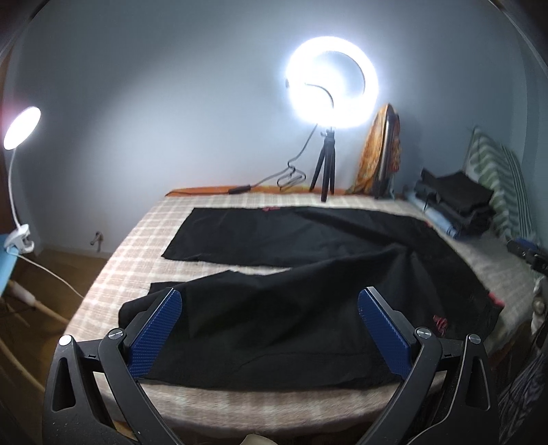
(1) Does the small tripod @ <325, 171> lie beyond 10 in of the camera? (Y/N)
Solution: Y
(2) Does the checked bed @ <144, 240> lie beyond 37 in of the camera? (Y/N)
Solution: N
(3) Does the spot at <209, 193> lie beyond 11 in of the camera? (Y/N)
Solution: Y
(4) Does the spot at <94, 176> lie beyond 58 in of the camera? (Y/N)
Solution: N
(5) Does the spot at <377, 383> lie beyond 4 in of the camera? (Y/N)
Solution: Y
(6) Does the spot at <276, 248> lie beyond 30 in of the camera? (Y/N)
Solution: N
